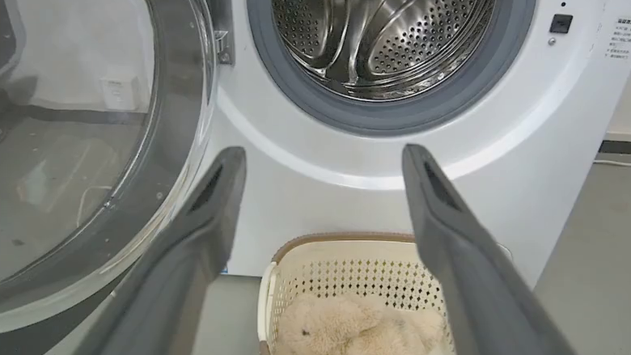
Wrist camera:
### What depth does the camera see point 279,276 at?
Approximately 23.0 inches.

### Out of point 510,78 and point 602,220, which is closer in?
Point 510,78.

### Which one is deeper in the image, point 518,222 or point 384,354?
Point 518,222.

